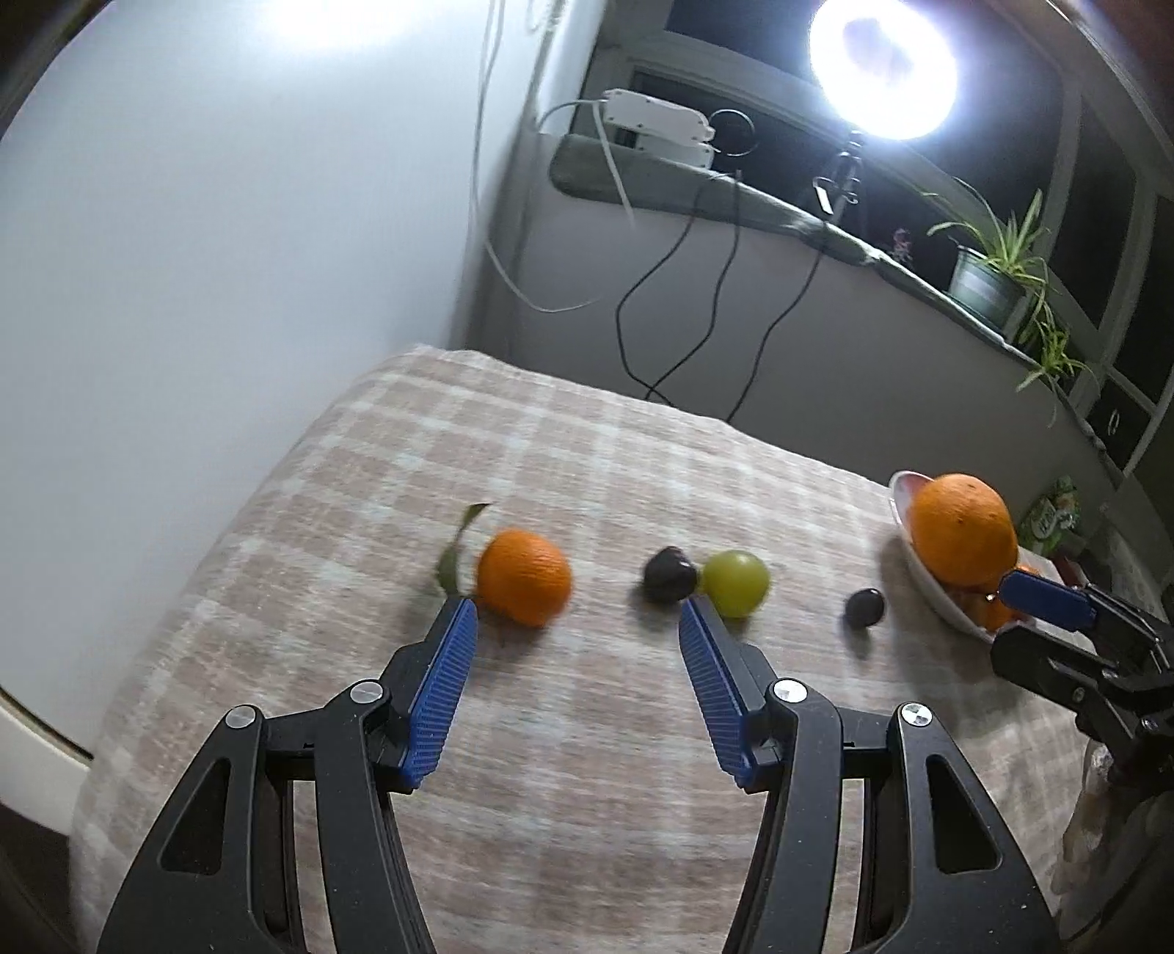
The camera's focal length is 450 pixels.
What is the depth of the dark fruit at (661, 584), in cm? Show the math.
True size: about 2.6 cm
Opposite edges: (646, 599), (689, 559)
Size in the image = sqrt((689 - 646)^2 + (599 - 559)^2) = 59 px
Depth = focal length * true size / size in the image = 450 * 2.6 / 59 = 19.8 cm
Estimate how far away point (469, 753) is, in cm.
12.6
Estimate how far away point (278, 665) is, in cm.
12.7
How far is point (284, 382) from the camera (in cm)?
20.5
